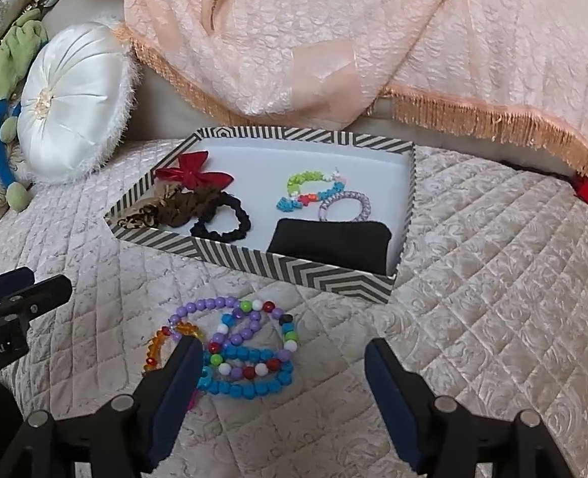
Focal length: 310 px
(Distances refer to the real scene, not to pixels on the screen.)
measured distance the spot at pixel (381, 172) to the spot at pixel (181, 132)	0.443 metres
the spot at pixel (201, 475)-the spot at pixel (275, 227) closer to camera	the spot at pixel (201, 475)
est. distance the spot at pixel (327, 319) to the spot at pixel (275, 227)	0.121 metres
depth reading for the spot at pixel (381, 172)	0.372 metres
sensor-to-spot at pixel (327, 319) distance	0.238 metres
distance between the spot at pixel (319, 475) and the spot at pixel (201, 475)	0.076 metres
